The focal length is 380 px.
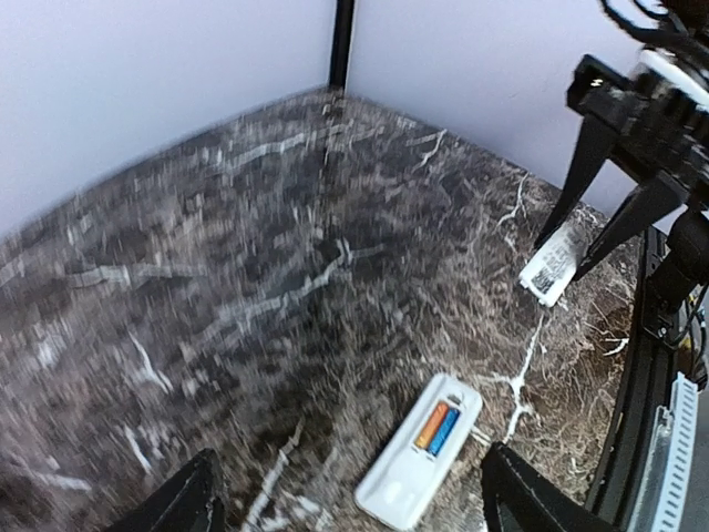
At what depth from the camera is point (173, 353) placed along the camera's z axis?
0.306 meters

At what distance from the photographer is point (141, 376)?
28.6 cm

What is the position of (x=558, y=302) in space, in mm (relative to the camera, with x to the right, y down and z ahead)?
(250, 40, 397)

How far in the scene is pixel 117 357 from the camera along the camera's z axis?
294 millimetres

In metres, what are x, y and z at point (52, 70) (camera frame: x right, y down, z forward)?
(-0.392, -0.264, 0.355)

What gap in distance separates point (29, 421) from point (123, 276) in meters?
0.181

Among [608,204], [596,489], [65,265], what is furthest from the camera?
[608,204]

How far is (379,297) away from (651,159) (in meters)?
0.278

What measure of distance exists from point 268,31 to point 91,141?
1.257 feet

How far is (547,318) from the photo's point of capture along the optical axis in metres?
0.376

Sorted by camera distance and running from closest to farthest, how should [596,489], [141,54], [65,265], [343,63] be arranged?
[596,489], [65,265], [141,54], [343,63]

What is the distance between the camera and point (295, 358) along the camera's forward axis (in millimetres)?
319

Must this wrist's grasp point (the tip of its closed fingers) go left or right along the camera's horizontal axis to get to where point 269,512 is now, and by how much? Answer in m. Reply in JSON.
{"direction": "left", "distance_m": 0.056}

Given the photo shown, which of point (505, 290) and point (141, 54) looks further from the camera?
point (141, 54)

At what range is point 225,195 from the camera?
1.527 feet

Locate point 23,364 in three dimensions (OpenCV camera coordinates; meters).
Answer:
(-0.310, 0.093, 0.267)

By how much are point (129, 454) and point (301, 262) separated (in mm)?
252

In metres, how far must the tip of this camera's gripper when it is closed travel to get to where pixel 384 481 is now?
0.172

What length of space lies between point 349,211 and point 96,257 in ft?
1.017

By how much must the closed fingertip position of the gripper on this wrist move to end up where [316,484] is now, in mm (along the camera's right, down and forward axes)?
(-24, 104, 153)

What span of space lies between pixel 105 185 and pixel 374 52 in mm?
617

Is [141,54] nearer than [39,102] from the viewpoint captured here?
No

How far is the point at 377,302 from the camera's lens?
1.218ft

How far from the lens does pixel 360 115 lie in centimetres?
67.2

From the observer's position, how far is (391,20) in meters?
0.682

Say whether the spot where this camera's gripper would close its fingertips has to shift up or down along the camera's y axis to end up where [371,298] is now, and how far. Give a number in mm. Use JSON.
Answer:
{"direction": "up", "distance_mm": 23}

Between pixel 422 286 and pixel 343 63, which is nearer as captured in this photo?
pixel 422 286
